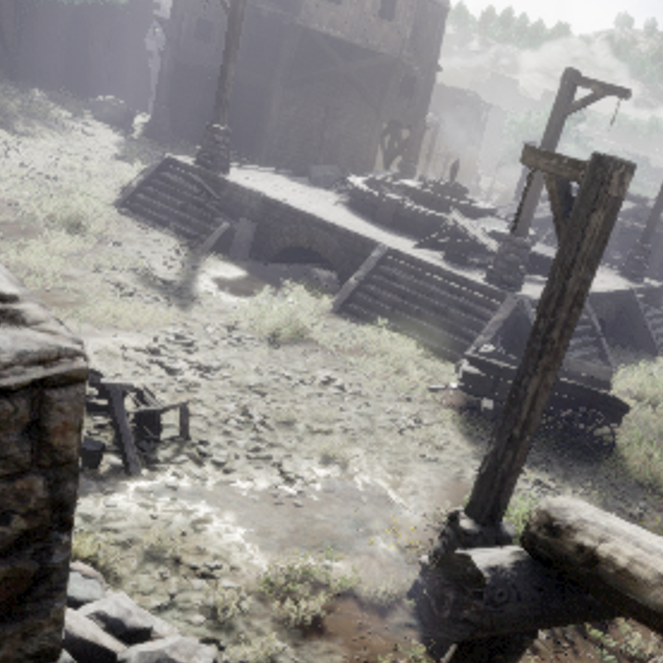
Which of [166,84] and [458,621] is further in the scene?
[166,84]

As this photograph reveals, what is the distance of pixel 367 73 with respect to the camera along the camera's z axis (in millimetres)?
38510

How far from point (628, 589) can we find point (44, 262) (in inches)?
570

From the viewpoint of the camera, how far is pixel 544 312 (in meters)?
6.86

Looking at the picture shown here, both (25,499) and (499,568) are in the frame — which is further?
(499,568)

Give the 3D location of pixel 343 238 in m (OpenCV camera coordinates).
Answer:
(0.38, -2.22, 19.89)

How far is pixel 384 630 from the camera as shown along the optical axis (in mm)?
7374

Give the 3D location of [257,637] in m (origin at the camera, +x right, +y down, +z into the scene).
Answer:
(-0.68, 2.82, 6.77)

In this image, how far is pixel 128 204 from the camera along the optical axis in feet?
75.1

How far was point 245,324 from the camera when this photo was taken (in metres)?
15.6

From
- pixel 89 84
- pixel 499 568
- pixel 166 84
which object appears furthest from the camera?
pixel 89 84

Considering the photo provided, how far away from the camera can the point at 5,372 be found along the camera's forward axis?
106 inches

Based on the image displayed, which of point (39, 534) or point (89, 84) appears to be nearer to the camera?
point (39, 534)

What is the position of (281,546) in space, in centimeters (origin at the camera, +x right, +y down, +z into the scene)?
(-55, 244, 844)

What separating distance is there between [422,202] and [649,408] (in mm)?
9917

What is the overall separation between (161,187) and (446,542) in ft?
57.3

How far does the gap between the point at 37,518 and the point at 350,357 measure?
12.3 meters

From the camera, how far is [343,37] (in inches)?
1407

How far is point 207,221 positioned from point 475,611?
738 inches

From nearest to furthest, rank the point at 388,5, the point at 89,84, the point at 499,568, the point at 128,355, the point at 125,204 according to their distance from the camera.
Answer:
the point at 499,568, the point at 128,355, the point at 125,204, the point at 388,5, the point at 89,84

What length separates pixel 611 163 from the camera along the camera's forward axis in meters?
6.39

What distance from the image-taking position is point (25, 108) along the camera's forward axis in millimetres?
33407

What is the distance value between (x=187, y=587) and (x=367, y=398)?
6583 mm
